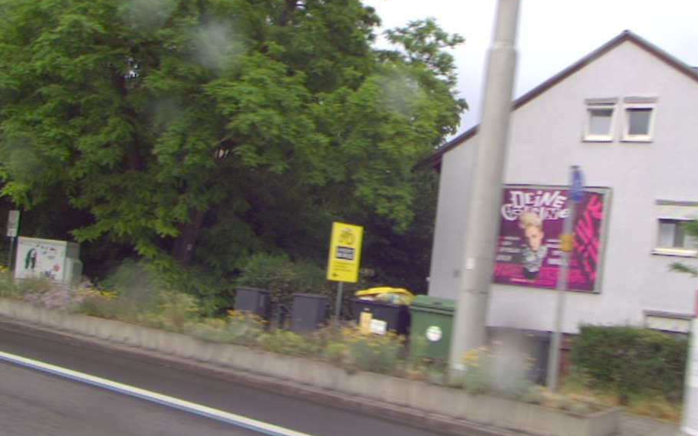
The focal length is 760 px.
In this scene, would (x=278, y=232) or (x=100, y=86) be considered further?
(x=278, y=232)

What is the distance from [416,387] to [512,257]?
11381mm

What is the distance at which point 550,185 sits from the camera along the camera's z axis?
20422 mm

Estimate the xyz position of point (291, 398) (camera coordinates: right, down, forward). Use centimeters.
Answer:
(-78, 241, 1028)

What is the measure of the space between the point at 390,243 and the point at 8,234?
11.8m

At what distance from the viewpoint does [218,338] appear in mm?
11963

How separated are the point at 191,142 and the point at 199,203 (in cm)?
192

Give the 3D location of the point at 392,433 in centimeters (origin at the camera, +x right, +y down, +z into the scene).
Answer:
(50, 238, 850)

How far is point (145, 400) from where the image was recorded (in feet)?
27.9

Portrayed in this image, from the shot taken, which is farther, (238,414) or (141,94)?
(141,94)

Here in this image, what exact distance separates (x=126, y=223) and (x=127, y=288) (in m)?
1.89

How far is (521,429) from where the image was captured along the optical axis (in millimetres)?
8993

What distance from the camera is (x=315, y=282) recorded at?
1936 centimetres

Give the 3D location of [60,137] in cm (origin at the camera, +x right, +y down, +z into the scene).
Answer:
(-663, -174, 1794)

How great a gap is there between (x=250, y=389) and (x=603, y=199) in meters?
12.3

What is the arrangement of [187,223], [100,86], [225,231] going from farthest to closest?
[225,231] > [187,223] > [100,86]

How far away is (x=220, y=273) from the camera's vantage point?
2248cm

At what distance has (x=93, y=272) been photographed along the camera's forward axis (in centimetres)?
2352

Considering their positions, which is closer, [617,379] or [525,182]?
[617,379]

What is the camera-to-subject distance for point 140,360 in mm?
12114

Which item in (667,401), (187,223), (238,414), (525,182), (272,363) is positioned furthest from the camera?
(187,223)

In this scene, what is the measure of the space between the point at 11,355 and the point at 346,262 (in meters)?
7.64

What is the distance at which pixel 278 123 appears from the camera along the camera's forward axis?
1604cm
